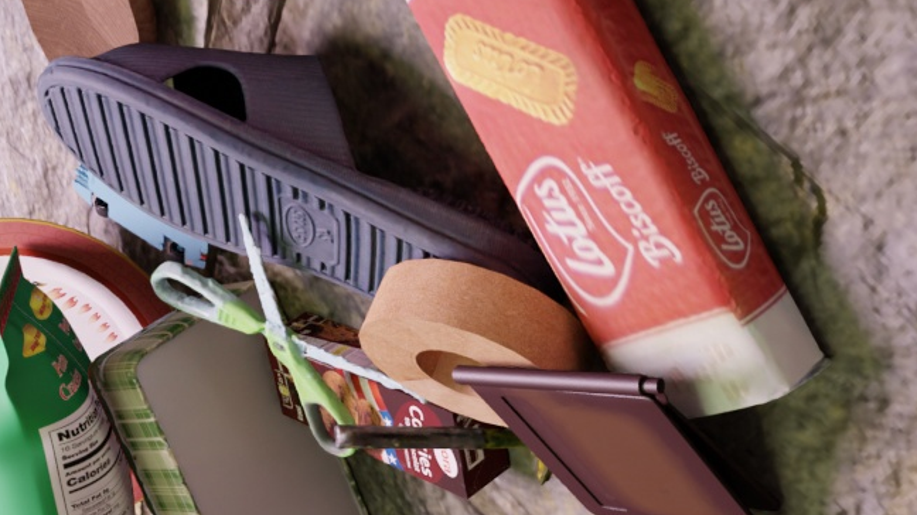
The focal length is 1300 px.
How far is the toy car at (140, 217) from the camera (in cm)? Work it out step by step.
Edges: (73, 181), (211, 264)
Physical span ≈ 9.5 cm
Apparent span = √((211 - 73)² + (264 - 181)²) = 161 px
Distance = focal length × physical span / apparent span = 1300 × 9.5 / 161 = 76.7 cm
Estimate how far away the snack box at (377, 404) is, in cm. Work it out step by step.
Edges: (272, 360), (501, 475)
Physical span ≈ 13.3 cm
Apparent span = √((501 - 272)² + (475 - 360)²) = 256 px
Distance = focal length × physical span / apparent span = 1300 × 13.3 / 256 = 67.5 cm
